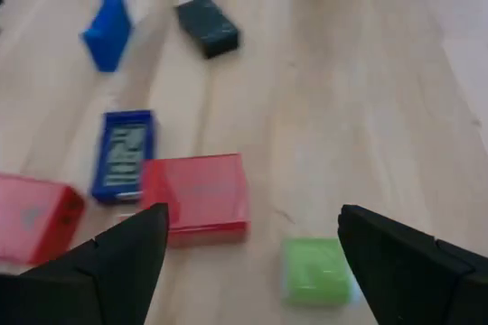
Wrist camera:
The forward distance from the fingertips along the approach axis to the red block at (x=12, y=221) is 0.032 metres.
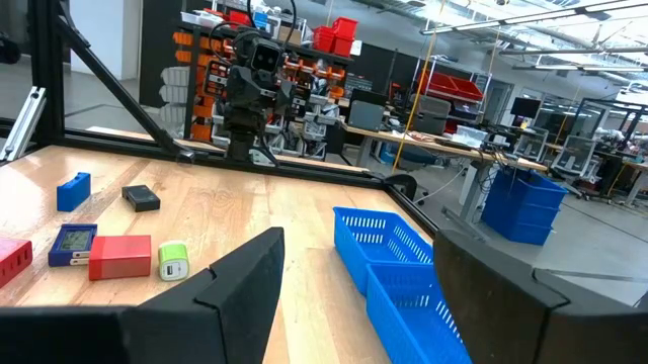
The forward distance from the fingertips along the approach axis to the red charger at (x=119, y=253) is 0.194 metres.
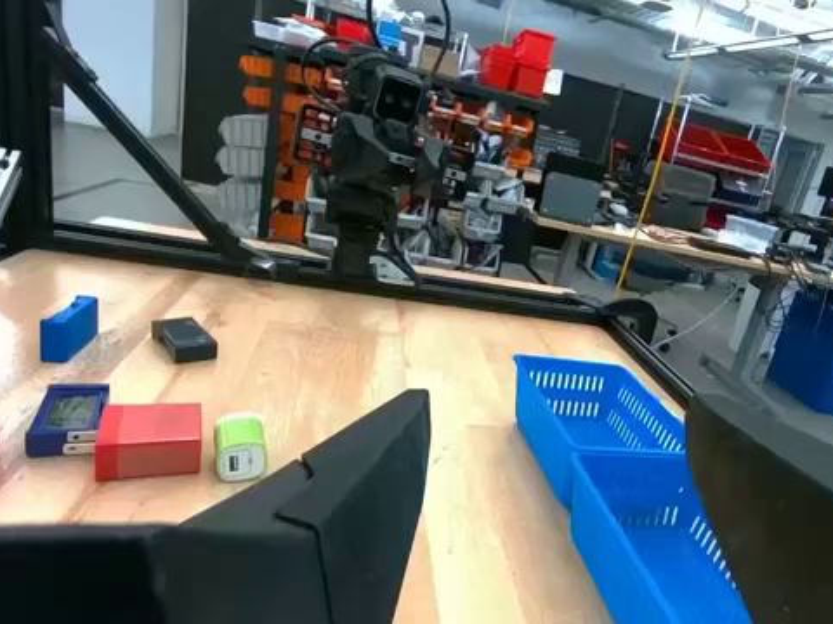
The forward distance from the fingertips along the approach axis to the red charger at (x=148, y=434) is 0.194 metres.
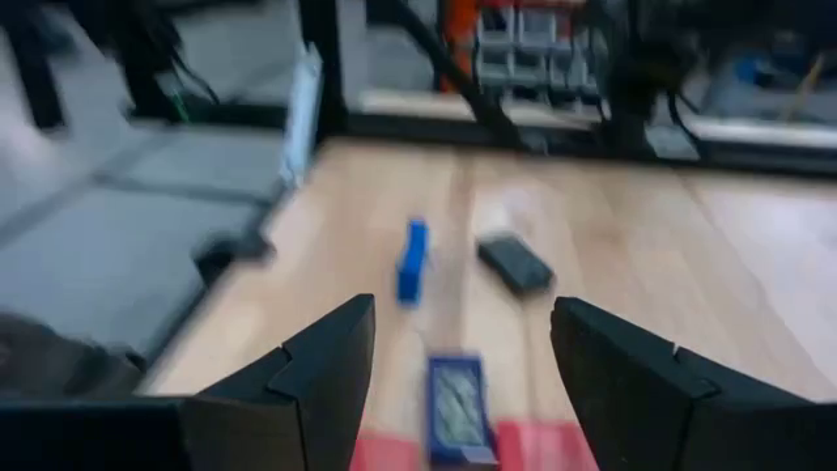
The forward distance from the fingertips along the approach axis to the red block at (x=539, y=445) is 0.060 metres.
